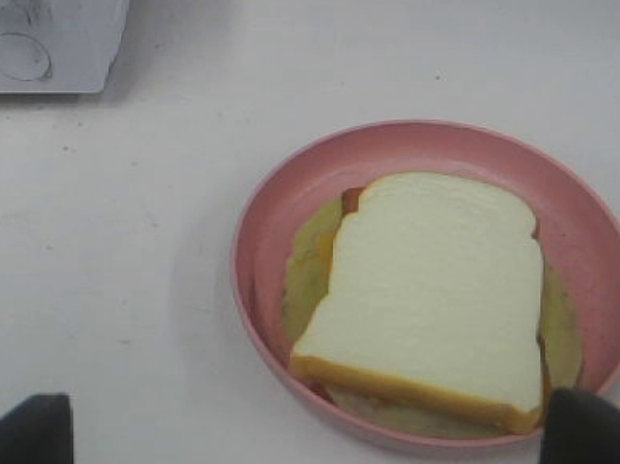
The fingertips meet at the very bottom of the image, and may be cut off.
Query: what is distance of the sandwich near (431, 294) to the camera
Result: 375 millimetres.
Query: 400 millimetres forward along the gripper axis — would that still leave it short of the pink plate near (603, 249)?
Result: Nope.
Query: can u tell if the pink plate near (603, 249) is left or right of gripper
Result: Right.
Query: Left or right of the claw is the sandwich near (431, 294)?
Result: Right.
